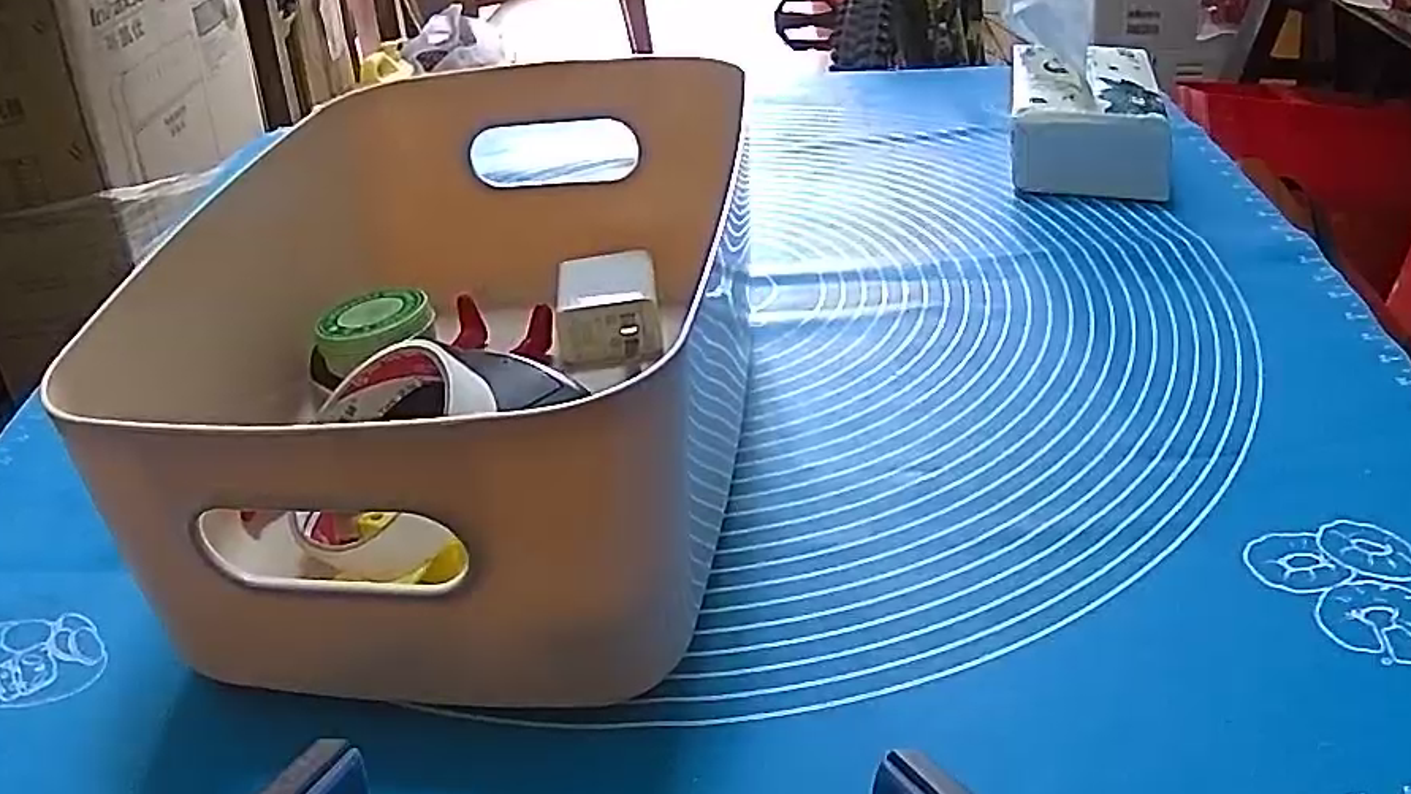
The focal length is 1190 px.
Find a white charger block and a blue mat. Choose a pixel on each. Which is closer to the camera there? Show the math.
White charger block: pixel (610, 308), depth ≈ 50.2 cm
Blue mat: pixel (1022, 466), depth ≈ 42.5 cm
Comparison: 42.5 < 50.2
Answer: blue mat
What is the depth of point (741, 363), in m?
0.45
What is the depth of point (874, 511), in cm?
41.6
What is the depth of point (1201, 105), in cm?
118.5
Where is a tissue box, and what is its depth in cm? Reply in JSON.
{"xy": [1088, 133], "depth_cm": 58.3}
